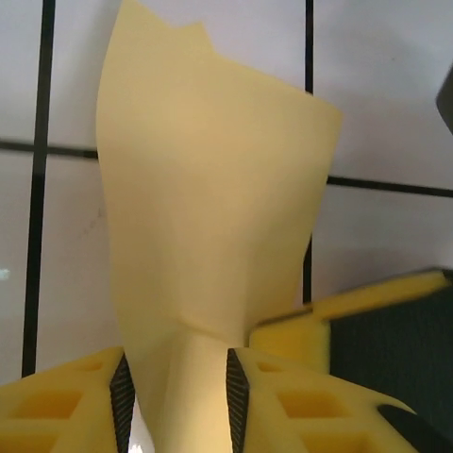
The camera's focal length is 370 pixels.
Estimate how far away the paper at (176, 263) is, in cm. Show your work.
Real size ≈ 12.5 cm
Opposite edges: (139, 403), (231, 62)
Apparent size = √((231 - 139)² + (403 - 62)²) = 353 px
Distance from the camera = focal length × real size / apparent size = 370 × 12.5 / 353 = 13.1 cm
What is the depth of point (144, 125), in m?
0.127
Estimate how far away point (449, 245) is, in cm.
16.9
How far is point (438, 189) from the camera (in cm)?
16.9
